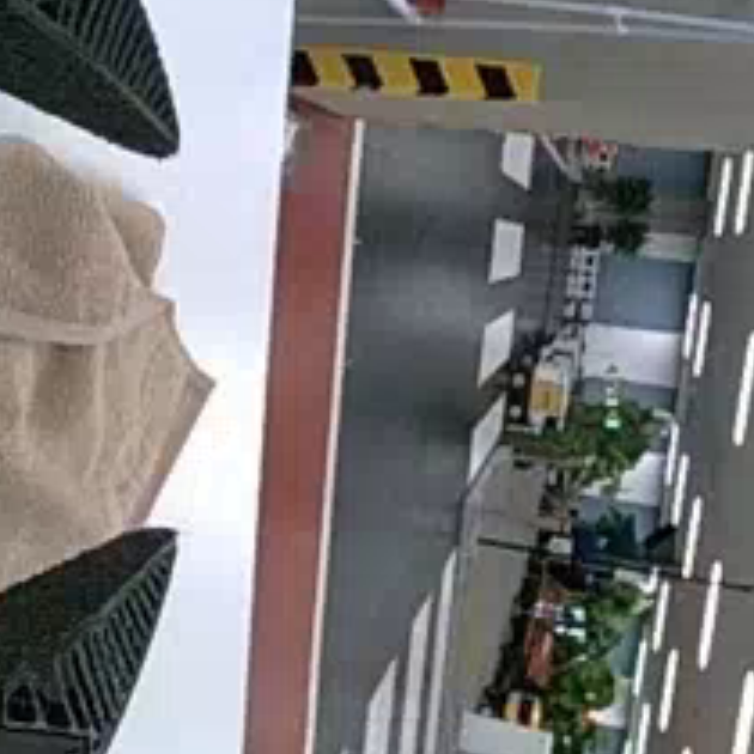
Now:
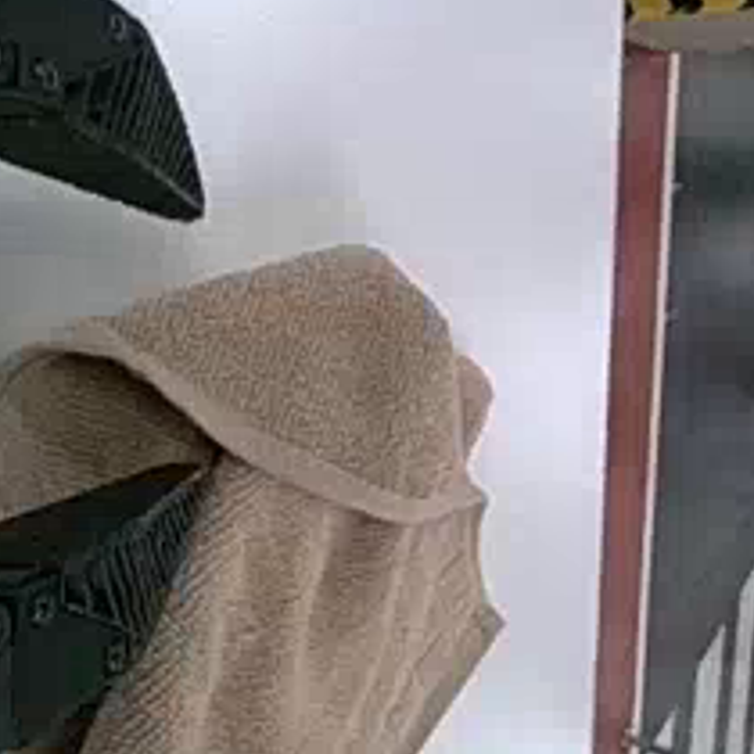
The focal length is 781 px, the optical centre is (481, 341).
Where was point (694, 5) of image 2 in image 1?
[375, 84]
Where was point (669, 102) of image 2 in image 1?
[353, 163]
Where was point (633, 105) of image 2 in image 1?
[319, 164]
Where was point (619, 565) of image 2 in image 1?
[293, 608]
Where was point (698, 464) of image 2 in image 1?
[373, 505]
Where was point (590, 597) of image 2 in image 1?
[243, 623]
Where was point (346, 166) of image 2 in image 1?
hidden
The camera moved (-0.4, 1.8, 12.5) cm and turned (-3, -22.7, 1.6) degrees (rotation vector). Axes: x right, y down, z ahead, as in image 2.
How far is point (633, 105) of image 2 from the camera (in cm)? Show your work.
In image 1: (319, 164)
Lens distortion: small
Corrected for the turn = (319, 164) rotated by (3, 22.7, -1.6) degrees = (627, 121)
Shift in y = 121 − 105 = 16 px
Pixels from centre = 121 − 341 = -220 px
Depth = (focal length × move down − pixels from centre × move ahead) / shift = (781 × 1.8 − (-220) × 12.5) / 16 = (1405.8 − (-2750)) / 16 = 4155.8 / 16 = 259.7 cm
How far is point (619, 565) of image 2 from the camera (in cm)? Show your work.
In image 1: (293, 608)
Lens distortion: small
Corrected for the turn = (293, 608) rotated by (3, 22.7, -1.6) degrees = (614, 560)
Shift in x = 614 − 619 = -5 px, too small to triangulate
Estimated depth ≈ 305.8 cm
